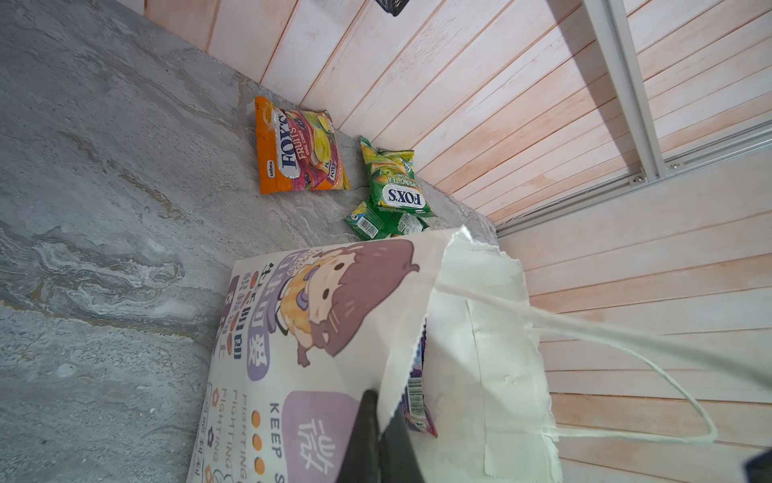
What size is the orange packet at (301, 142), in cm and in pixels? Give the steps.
Real size ≈ 12.4 cm
Opposite edges: (256, 145), (336, 141)
Size in pixels = √((336 − 256)² + (145 − 141)²) = 80 px
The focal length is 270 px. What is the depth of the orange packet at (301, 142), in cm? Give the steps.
Depth = focal length × real size ÷ size in pixels = 270 × 12.4 ÷ 80 = 41.9 cm
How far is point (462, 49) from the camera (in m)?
0.392
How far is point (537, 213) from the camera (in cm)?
80.5
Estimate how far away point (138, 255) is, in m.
0.268
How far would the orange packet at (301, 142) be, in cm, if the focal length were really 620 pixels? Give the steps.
Depth = focal length × real size ÷ size in pixels = 620 × 12.4 ÷ 80 = 96.1 cm
